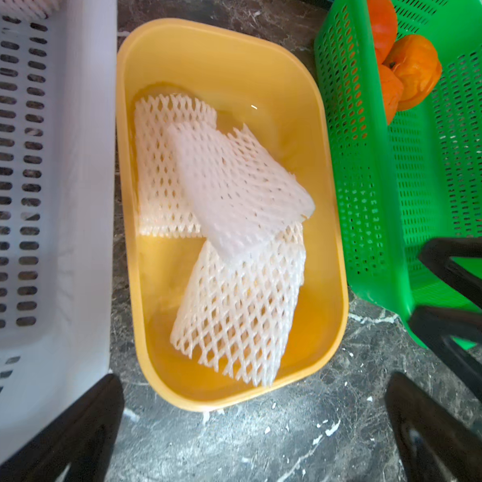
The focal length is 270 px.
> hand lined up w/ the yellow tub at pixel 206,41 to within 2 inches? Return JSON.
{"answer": false}
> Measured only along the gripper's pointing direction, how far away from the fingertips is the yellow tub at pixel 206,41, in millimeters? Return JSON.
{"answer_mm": 178}
